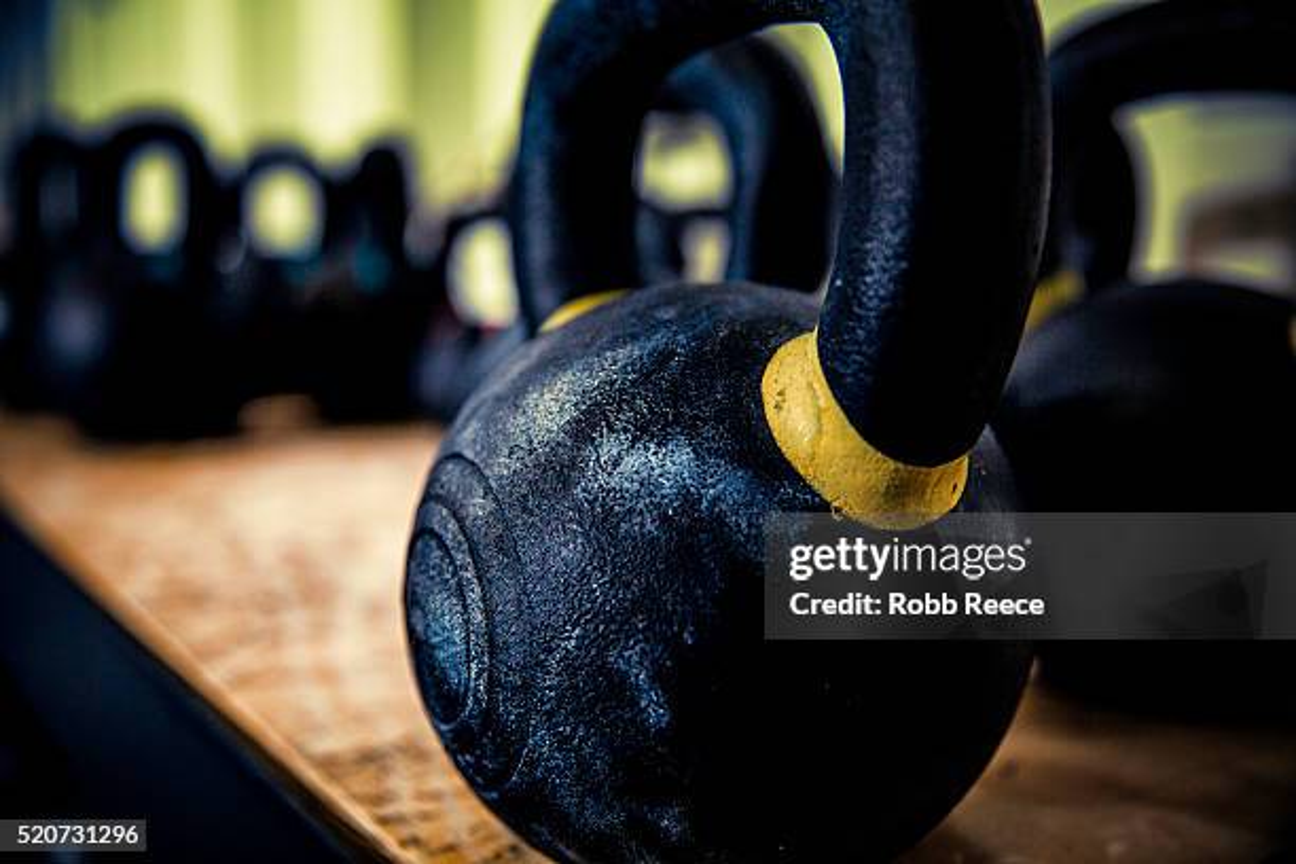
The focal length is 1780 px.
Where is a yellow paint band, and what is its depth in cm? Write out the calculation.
Location: (848, 450)
Edges: (765, 375), (930, 522)
Size in pixels = sqrt((930 - 765)^2 + (522 - 375)^2) = 221 px
Physical size: about 6.3 cm
Distance from the camera = focal length * physical size / size in pixels = 1780 * 6.3 / 221 = 50.7 cm
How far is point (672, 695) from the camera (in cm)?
50.8
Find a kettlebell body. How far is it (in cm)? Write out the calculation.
Location: (670, 610)
Edges: (492, 378), (860, 856)
Size in pixels = sqrt((860 - 492)^2 + (856 - 378)^2) = 603 px
Physical size: about 17.8 cm
Distance from the camera = focal length * physical size / size in pixels = 1780 * 17.8 / 603 = 52.5 cm
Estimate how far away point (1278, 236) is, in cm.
215.3
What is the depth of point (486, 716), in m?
0.544
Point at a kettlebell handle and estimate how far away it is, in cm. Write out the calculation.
Location: (187, 168)
Edges: (123, 128), (214, 242)
Size in pixels = sqrt((214 - 123)^2 + (242 - 128)^2) = 146 px
Physical size: about 13.2 cm
Distance from the camera = focal length * physical size / size in pixels = 1780 * 13.2 / 146 = 160.9 cm
